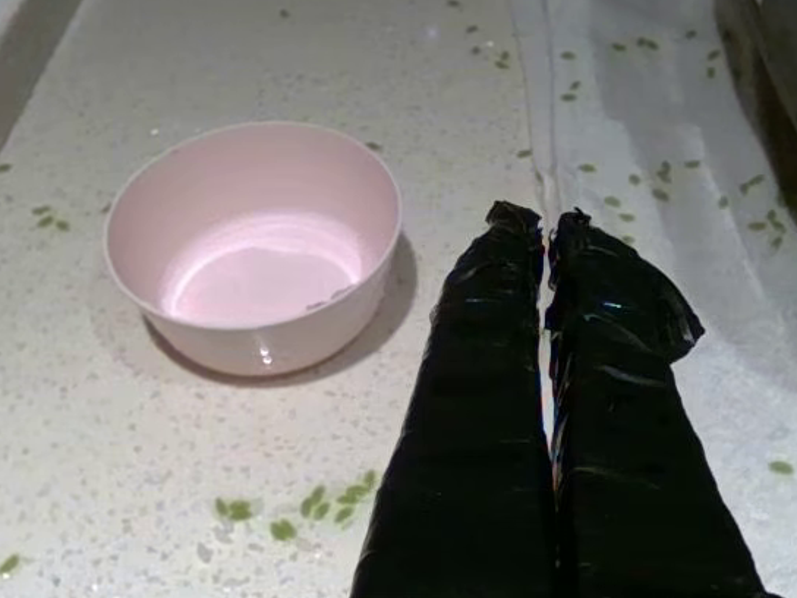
How wide is the pale pink bowl, for grasping purposes, in cm?
12 centimeters
For this image, determine the depth of the pale pink bowl. (in cm)
Roughly 45 centimeters from the viewpoint.
